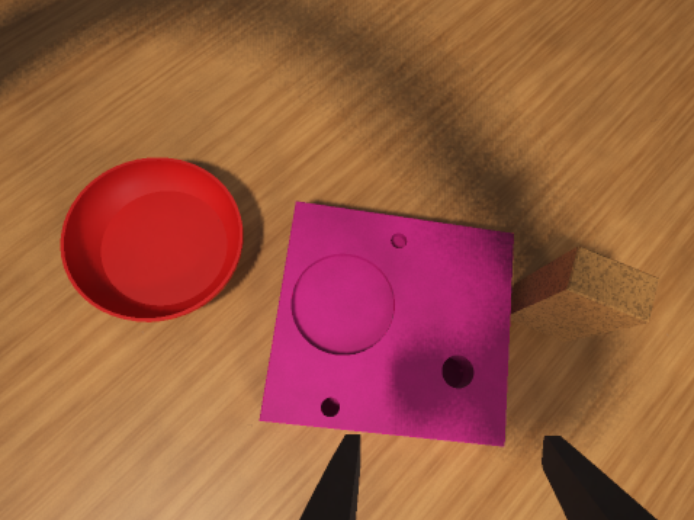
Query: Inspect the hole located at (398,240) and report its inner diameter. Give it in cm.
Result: 0.9 cm
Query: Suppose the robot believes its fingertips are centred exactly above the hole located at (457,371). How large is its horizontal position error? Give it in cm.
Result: 3.8 cm
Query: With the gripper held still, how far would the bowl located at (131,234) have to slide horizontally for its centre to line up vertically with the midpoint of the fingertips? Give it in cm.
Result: 16.5 cm
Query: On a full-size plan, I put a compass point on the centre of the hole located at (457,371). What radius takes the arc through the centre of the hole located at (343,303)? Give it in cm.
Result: 6.8 cm
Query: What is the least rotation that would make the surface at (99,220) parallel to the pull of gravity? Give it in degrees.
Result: 44°
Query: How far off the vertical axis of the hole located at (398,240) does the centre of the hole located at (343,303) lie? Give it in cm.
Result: 4.5 cm
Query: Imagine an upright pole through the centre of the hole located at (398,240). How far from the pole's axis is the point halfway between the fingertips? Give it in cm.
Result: 9.9 cm
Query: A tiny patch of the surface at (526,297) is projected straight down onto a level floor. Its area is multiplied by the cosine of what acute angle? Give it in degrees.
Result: 90°
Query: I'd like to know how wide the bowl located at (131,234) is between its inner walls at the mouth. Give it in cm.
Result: 8.5 cm
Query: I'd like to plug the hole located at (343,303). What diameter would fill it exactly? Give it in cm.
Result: 5.3 cm
